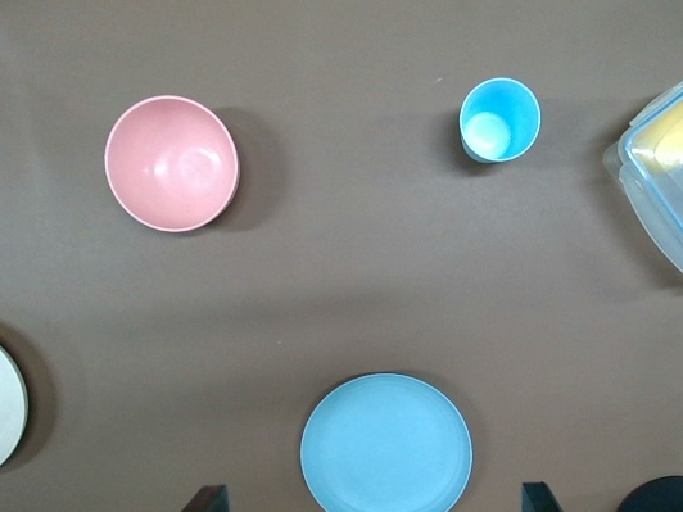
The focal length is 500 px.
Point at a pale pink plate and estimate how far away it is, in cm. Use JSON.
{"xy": [171, 159], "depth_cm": 54.7}
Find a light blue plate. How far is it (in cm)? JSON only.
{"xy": [385, 442], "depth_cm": 59.9}
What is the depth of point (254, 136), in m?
0.555
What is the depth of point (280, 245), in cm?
57.2
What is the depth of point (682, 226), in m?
0.489
